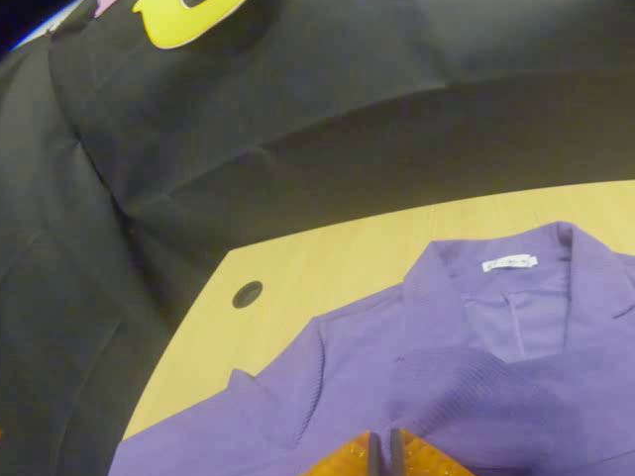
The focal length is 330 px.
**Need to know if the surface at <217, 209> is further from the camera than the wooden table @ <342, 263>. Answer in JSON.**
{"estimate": true}

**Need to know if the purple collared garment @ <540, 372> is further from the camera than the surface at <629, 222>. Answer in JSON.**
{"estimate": false}

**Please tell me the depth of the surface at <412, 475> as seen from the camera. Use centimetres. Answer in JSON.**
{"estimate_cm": 7.6}

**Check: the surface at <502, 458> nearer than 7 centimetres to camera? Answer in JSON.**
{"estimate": false}

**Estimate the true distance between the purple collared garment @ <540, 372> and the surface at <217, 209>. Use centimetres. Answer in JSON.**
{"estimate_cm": 58.9}

